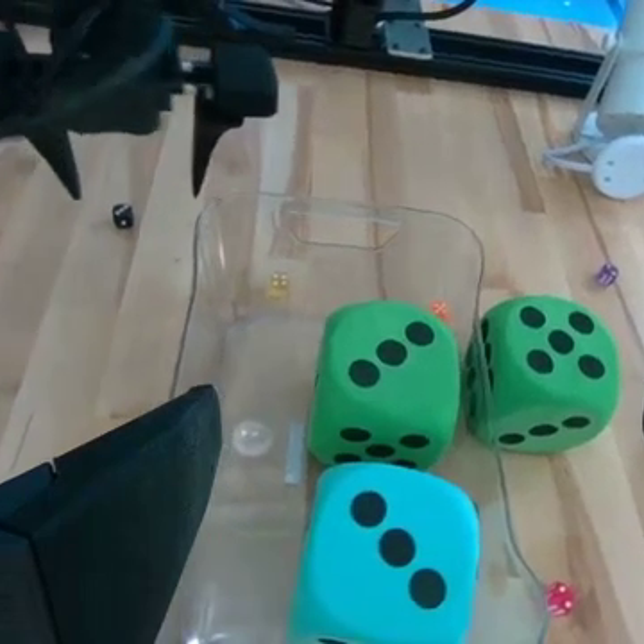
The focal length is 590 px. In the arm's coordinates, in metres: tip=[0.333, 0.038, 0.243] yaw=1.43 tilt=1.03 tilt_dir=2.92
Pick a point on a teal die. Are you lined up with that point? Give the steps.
Teal die: pixel (390, 555)
Going straight down, the gripper lands at: (364, 617)
Offset right in the picture ≈ 0.010 m
Offset up in the picture ≈ 0.026 m
Picture right, in the arm's axes = (cos(yaw), sin(yaw)) = (cos(1.43), sin(1.43)) = (0.140, 0.990)
Picture up, in the arm's axes = (-sin(yaw), cos(yaw)) = (-0.990, 0.140)
Move = offset right · picture right + offset up · picture up = 0.010 · (0.140, 0.990) + 0.026 · (-0.990, 0.140) = (-0.024, 0.014) m
Goal = tip + move = (0.333, 0.038) + (-0.024, 0.014) = (0.309, 0.052) m
Distance to move = √((-0.024)² + 0.014²) = 0.028 m
Lined up (within 0.02 m)? 0.028 ≥ 0.02, so no
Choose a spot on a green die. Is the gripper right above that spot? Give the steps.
Green die: pixel (387, 387)
Going straight down, the gripper lands at: (364, 617)
Offset right in the picture ≈ 0.007 m
Offset up in the picture ≈ 0.111 m
Picture right, in the arm's axes = (cos(yaw), sin(yaw)) = (cos(1.43), sin(1.43)) = (0.140, 0.990)
Picture up, in the arm's axes = (-sin(yaw), cos(yaw)) = (-0.990, 0.140)
Move = offset right · picture right + offset up · picture up = 0.007 · (0.140, 0.990) + 0.111 · (-0.990, 0.140) = (-0.109, 0.022) m
Goal = tip + move = (0.333, 0.038) + (-0.109, 0.022) = (0.224, 0.060) m
Distance to move = √((-0.109)² + 0.022²) = 0.111 m
Lined up (within 0.02 m)? 0.111 ≥ 0.02, so no
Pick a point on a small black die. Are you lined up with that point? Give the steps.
Small black die: pixel (120, 213)
Going straight down, the gripper lands at: (364, 617)
Offset right in the picture ≈ -0.190 m
Offset up in the picture ≈ 0.280 m
Picture right, in the arm's axes = (cos(yaw), sin(yaw)) = (cos(1.43), sin(1.43)) = (0.140, 0.990)
Picture up, in the arm's axes = (-sin(yaw), cos(yaw)) = (-0.990, 0.140)
Move = offset right · picture right + offset up · picture up = -0.190 · (0.140, 0.990) + 0.280 · (-0.990, 0.140) = (-0.304, -0.149) m
Goal = tip + move = (0.333, 0.038) + (-0.304, -0.149) = (0.029, -0.111) m
Distance to move = √((-0.304)² + (-0.149)²) = 0.339 m
Lined up (within 0.02 m)? 0.339 ≥ 0.02, so no
